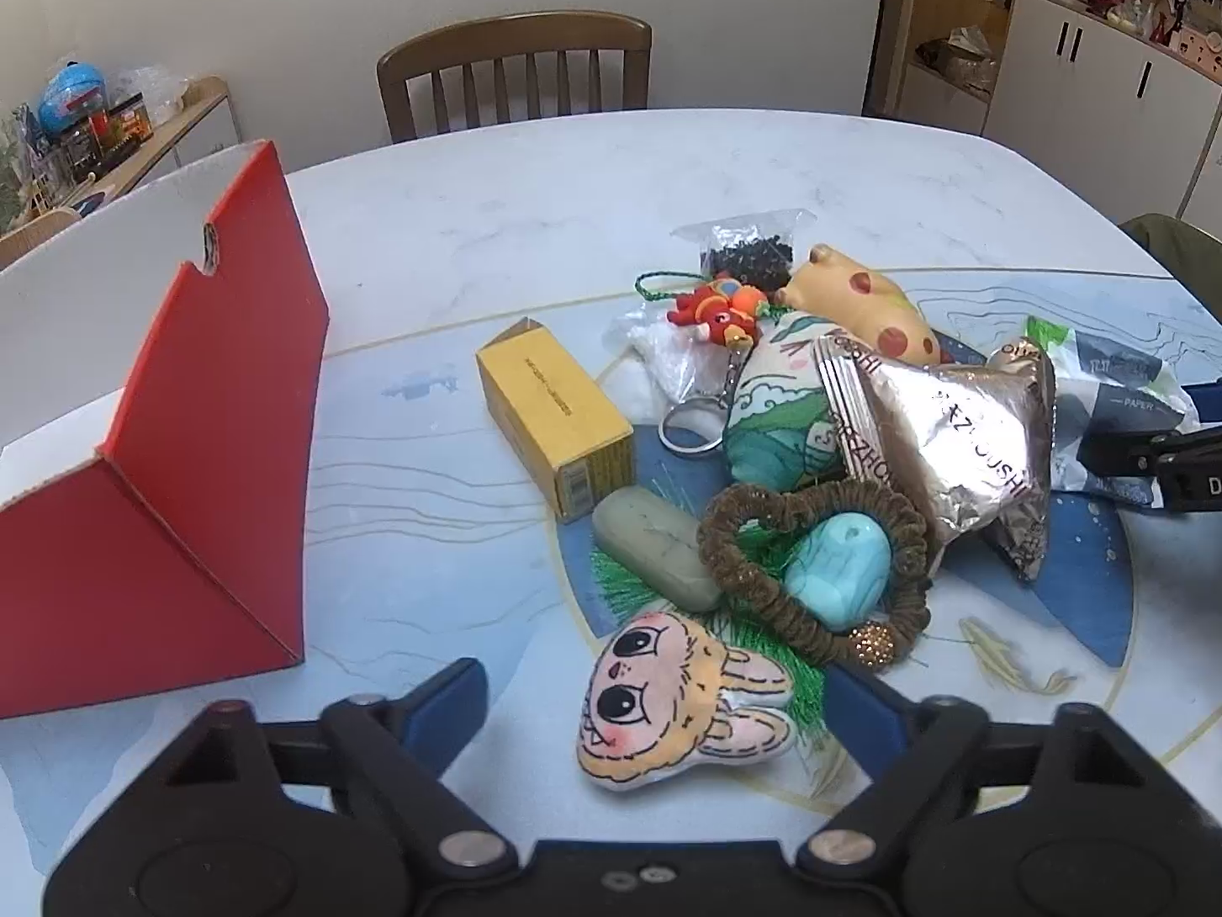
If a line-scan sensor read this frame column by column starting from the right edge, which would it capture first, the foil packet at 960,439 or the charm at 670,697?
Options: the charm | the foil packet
the foil packet
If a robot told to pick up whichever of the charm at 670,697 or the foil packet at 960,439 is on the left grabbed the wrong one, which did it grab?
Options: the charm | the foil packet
the foil packet
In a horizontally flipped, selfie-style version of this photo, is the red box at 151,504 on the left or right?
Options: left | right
right
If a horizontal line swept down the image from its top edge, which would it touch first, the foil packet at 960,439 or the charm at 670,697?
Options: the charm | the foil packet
the foil packet
